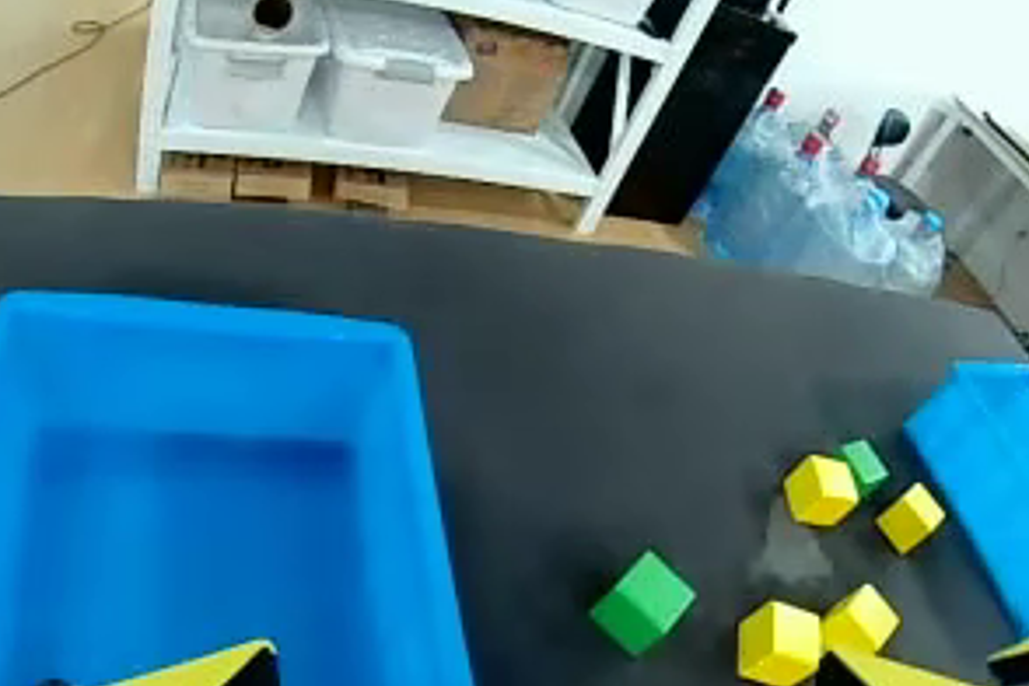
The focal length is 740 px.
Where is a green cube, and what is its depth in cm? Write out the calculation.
Pixel: (645, 600)
Edge pixels: (614, 636), (674, 572)
Span in the image = sqrt((674 - 614)**2 + (636 - 572)**2) = 88 px
Actual span ~ 3.9 cm
Depth = focal length * actual span / span in the image = 740 * 3.9 / 88 = 32.8 cm
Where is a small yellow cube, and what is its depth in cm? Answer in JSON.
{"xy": [911, 519], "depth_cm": 42.8}
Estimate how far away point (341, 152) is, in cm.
148.1
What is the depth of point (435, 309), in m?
0.41
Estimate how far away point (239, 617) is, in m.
0.26
